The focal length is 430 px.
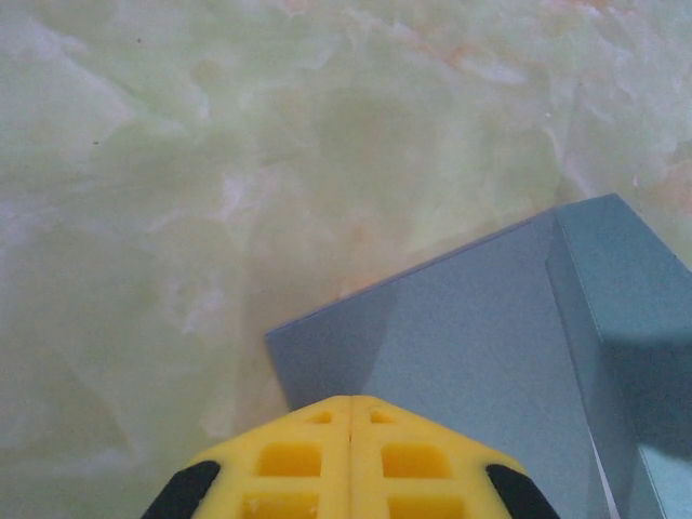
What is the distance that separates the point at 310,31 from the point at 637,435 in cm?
17.1

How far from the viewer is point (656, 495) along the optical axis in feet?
0.483

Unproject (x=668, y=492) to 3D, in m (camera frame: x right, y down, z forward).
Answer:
(0.113, 0.082, 0.147)

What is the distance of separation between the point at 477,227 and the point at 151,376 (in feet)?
0.311

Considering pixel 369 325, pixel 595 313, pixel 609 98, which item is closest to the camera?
pixel 369 325

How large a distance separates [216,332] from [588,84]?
0.170 m

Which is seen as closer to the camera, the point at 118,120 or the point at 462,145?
the point at 118,120

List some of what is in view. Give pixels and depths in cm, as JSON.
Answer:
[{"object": "envelope", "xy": [476, 346], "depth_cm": 12.5}]

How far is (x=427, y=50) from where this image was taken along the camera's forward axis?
0.128m

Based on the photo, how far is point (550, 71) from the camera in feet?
0.514

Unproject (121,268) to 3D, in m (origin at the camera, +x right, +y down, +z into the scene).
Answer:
(-0.043, 0.002, 0.081)

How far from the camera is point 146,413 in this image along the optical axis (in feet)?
0.259

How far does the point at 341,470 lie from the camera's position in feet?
0.205

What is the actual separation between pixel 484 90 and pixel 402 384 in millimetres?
97

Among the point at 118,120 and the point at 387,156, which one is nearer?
the point at 118,120

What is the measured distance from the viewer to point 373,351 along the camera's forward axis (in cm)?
10.6

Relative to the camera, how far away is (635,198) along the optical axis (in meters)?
0.171

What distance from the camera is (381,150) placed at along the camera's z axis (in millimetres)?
114
